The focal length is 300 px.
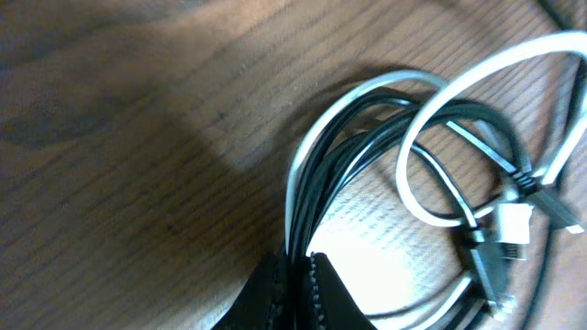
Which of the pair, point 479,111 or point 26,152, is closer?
point 26,152

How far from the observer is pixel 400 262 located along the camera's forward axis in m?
0.120

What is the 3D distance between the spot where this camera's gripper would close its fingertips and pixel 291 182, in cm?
2.8

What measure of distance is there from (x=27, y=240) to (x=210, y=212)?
0.161 ft

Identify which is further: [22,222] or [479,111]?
[479,111]

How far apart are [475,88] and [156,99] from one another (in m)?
0.120

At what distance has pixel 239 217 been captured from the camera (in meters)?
0.098

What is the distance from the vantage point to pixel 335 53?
0.101m

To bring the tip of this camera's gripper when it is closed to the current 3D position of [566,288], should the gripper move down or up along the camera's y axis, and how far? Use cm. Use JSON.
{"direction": "down", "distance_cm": 3.1}

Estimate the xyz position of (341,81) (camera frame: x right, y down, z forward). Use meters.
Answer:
(0.016, -0.029, 0.103)

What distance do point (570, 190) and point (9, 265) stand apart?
22.6cm

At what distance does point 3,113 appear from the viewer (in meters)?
0.076

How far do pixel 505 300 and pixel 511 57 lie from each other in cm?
10.5

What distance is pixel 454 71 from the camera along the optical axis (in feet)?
0.383

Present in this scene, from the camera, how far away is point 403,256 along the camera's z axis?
4.74 inches

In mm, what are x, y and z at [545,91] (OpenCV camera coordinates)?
(112, -34, 133)

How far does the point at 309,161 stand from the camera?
0.326 ft

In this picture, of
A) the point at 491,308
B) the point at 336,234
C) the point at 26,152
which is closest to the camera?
the point at 26,152

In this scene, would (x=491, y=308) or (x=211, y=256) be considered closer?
(x=211, y=256)

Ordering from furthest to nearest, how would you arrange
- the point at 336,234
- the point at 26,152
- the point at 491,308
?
1. the point at 491,308
2. the point at 336,234
3. the point at 26,152

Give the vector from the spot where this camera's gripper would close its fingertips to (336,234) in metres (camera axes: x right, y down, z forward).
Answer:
(0.016, -0.008, 0.015)

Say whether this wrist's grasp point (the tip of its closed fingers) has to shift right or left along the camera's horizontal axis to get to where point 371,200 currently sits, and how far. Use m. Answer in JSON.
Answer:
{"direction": "right", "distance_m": 0.029}

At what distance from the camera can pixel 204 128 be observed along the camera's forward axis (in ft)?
0.300

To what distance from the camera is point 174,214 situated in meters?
0.092

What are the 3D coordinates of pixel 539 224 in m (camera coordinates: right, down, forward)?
(0.119, 0.029, 0.143)

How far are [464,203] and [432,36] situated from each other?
6.7cm

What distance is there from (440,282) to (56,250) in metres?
0.141
